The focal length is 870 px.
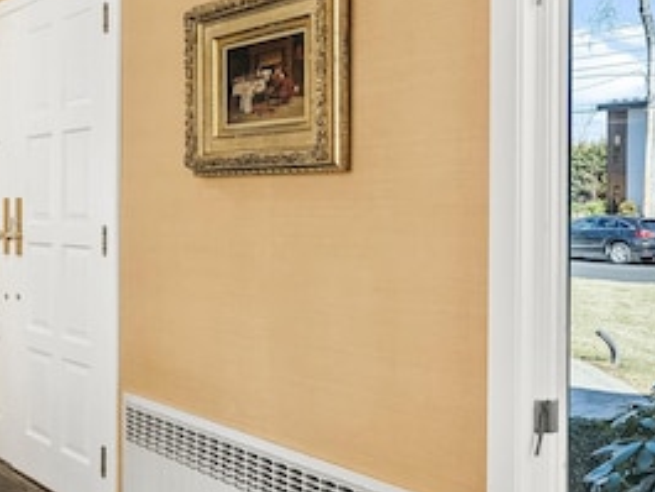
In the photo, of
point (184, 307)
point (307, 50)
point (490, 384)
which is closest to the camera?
point (490, 384)

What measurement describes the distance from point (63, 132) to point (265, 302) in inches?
57.7

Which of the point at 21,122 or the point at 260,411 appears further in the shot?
the point at 21,122

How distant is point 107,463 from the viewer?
131 inches

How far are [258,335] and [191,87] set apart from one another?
0.85 meters

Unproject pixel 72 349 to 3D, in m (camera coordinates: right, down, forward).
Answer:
(-1.07, 0.44, 3.55)

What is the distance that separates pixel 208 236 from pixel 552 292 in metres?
1.19

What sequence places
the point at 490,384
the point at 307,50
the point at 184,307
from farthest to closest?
1. the point at 184,307
2. the point at 307,50
3. the point at 490,384

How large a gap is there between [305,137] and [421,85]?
40cm

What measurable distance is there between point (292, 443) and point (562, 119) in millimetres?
1168

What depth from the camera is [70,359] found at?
3569mm

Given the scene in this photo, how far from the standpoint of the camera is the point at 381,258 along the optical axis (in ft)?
7.55

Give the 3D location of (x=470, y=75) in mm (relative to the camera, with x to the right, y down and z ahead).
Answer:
(317, -394, 2088)

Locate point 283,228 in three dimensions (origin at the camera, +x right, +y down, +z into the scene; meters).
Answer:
(-0.14, -0.05, 2.58)

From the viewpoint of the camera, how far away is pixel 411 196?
2.23 meters

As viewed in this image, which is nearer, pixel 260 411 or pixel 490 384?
pixel 490 384

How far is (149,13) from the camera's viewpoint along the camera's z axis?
307cm

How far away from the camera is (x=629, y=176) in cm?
199

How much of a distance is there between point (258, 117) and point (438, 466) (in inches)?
43.8

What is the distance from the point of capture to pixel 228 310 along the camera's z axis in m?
2.78

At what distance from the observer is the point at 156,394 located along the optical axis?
3095 millimetres

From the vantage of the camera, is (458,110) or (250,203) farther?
(250,203)

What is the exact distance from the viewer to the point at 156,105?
3.06 m
